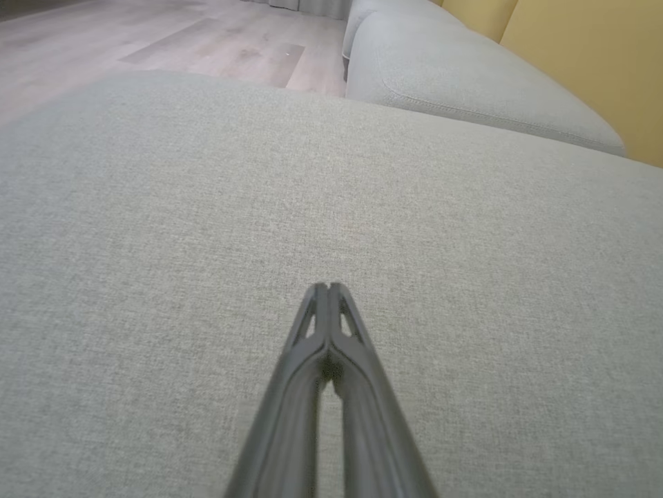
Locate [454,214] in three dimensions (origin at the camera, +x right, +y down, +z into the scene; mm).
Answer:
(92, -26, 258)

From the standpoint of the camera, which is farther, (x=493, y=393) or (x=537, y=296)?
(x=537, y=296)

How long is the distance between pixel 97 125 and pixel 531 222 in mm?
372

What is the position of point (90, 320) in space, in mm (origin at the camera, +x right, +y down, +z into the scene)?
(-117, 35, 158)

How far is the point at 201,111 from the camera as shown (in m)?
0.329

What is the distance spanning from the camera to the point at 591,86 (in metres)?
0.891

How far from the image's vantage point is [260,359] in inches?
6.31

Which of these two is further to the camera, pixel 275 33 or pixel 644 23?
pixel 275 33

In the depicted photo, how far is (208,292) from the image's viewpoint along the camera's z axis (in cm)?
17.8

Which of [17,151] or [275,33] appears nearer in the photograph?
[17,151]

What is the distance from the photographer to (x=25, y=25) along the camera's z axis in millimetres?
1637

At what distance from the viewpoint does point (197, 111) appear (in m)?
0.330

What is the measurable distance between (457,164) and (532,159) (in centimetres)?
10.7

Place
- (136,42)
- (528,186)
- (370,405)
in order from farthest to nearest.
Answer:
(136,42) > (528,186) > (370,405)

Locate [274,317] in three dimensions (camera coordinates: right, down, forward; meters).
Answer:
(-0.030, 0.036, 0.176)

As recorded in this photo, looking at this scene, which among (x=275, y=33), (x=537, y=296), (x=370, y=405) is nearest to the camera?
(x=370, y=405)

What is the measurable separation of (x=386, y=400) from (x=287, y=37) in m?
2.724

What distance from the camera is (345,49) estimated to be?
1704 mm

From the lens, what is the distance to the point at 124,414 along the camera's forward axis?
5.38 inches

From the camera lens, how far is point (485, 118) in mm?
655

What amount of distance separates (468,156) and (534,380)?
0.231 m

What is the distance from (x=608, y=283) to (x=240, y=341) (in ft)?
0.817

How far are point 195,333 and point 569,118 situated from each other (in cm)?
82.4
